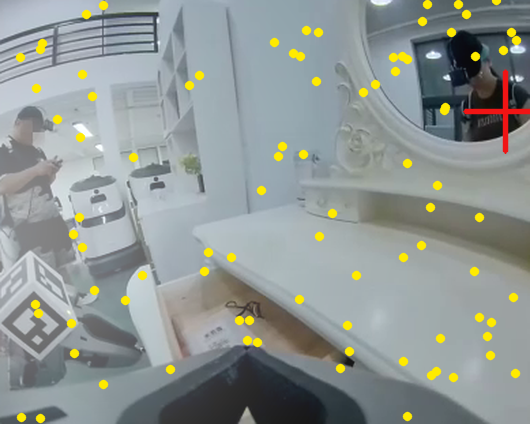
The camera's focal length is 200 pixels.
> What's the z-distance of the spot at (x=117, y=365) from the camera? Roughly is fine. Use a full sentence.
Relative to the camera, the spot at (x=117, y=365) sits at a depth of 18 cm.
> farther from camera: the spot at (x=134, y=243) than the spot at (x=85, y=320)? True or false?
true
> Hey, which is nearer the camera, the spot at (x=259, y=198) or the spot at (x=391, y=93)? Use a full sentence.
Of the spot at (x=259, y=198) and the spot at (x=391, y=93), nearest the camera position is the spot at (x=391, y=93).
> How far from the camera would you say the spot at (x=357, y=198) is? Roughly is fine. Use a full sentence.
In camera coordinates, the spot at (x=357, y=198) has a depth of 45 cm.
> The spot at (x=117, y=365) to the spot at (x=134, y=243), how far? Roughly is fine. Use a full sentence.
The straight-line distance between the spot at (x=117, y=365) and the spot at (x=134, y=243) is 231 cm.
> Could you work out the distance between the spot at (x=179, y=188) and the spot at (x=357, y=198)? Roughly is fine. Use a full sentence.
The vector from the spot at (x=179, y=188) to the spot at (x=357, y=198) has a length of 155 cm.
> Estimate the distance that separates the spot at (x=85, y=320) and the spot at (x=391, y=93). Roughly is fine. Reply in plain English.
Straight-line distance, the spot at (x=85, y=320) to the spot at (x=391, y=93): 76 cm.
